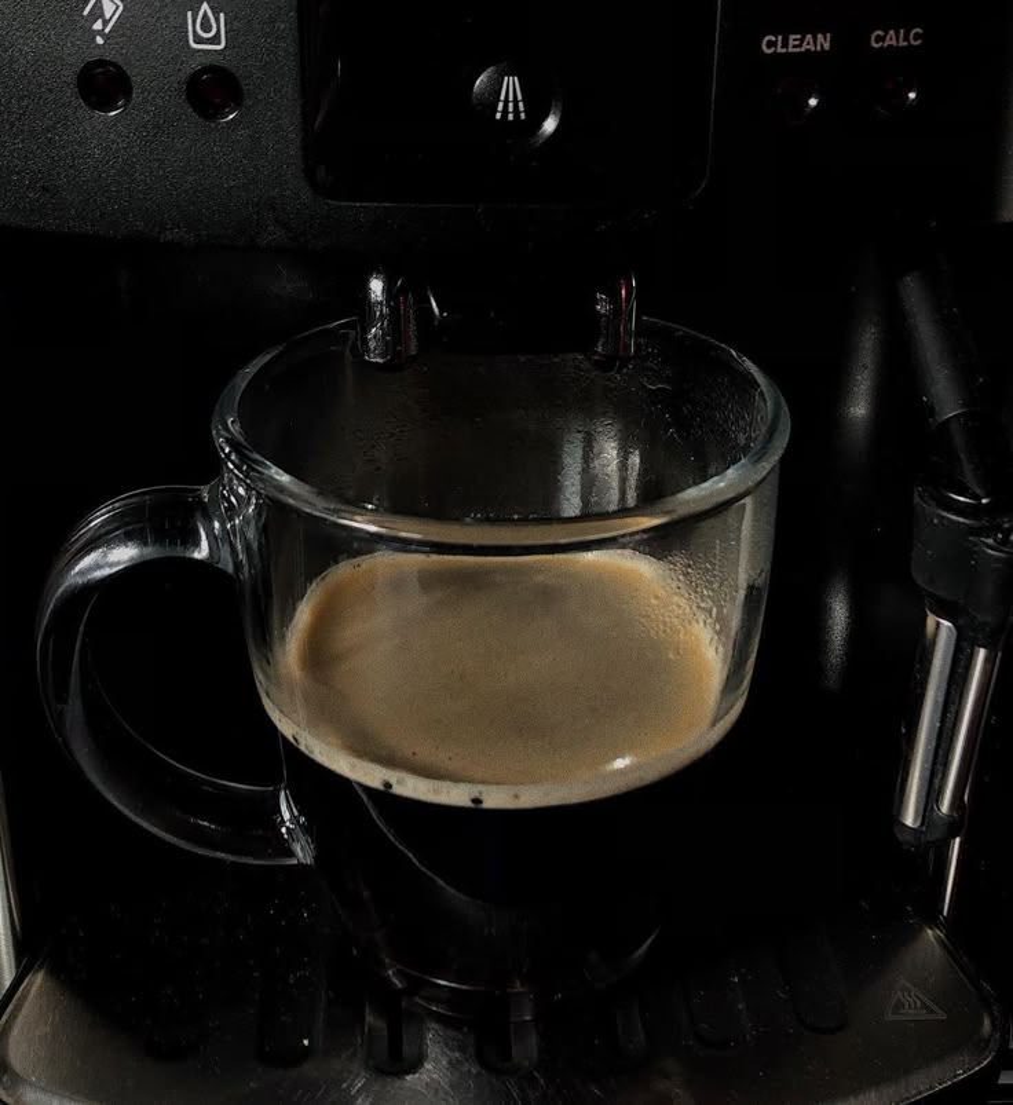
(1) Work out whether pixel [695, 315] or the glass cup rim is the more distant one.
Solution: Pixel [695, 315] is further away.
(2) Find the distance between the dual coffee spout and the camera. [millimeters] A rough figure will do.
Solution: The dual coffee spout sits about 350 millimeters away.
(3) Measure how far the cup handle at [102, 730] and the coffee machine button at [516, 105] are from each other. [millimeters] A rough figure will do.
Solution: They're about 124 millimeters apart.
